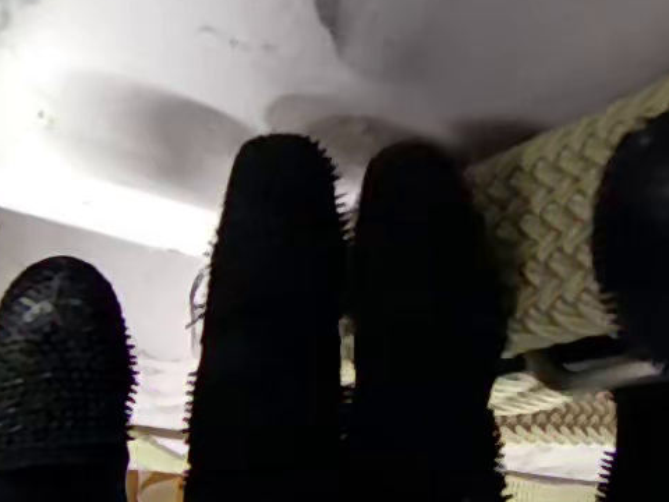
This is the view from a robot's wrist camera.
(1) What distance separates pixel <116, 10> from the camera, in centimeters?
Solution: about 10.3 cm
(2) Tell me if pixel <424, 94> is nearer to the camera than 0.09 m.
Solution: no
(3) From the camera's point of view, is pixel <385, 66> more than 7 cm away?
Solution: yes
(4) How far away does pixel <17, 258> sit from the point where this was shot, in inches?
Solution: about 7.2 in
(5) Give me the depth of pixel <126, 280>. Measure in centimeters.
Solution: about 19.5 cm
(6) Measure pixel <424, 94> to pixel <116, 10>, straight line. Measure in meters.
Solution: about 0.044 m
